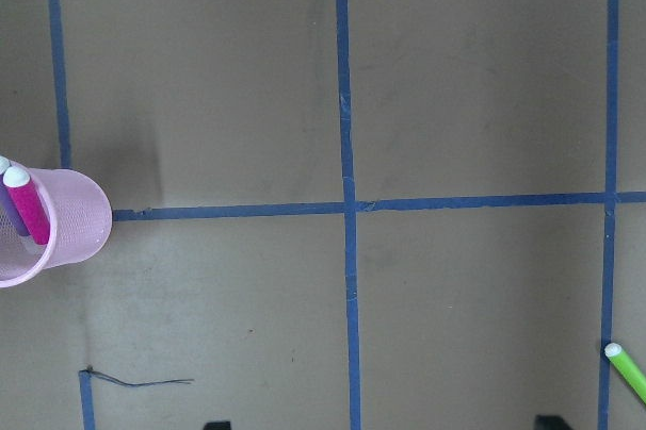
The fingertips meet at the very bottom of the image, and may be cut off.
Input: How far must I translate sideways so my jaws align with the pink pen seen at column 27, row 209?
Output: 23.2 cm left
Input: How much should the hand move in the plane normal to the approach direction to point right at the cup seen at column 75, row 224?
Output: 21.2 cm left, 5.5 cm up
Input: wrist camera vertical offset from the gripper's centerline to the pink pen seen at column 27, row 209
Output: 6.6 cm up
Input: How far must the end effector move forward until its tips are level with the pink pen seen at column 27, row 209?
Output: 19.1 cm
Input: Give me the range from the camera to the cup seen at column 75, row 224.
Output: 36.8 cm
